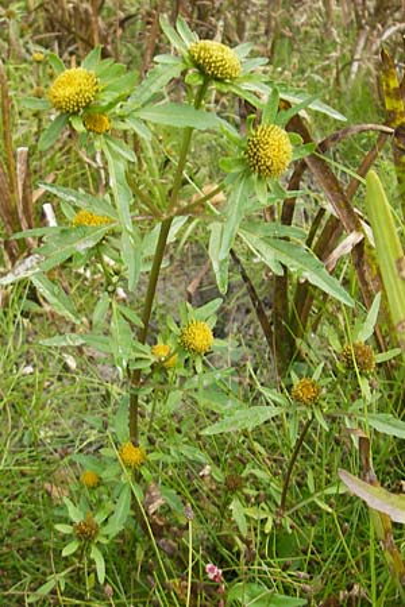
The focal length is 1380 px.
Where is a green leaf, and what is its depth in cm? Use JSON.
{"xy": [227, 232], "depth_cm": 49.6}
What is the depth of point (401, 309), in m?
0.54
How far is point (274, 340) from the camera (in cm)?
71.5
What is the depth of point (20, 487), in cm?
66.4
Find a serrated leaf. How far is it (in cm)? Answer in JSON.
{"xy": [297, 263], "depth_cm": 51.6}
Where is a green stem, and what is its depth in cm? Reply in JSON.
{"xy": [157, 267], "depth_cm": 54.1}
